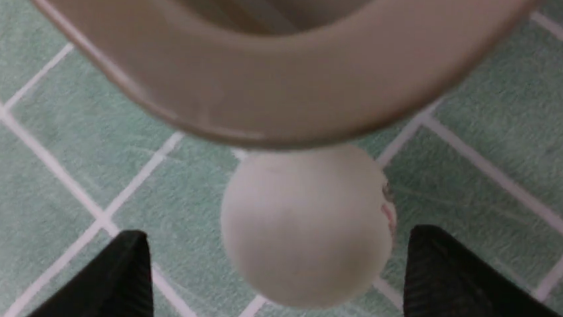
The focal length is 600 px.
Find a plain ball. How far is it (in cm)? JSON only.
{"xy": [307, 214], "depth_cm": 12.5}
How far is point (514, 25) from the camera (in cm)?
7.4
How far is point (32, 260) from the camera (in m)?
0.17
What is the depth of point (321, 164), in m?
0.13
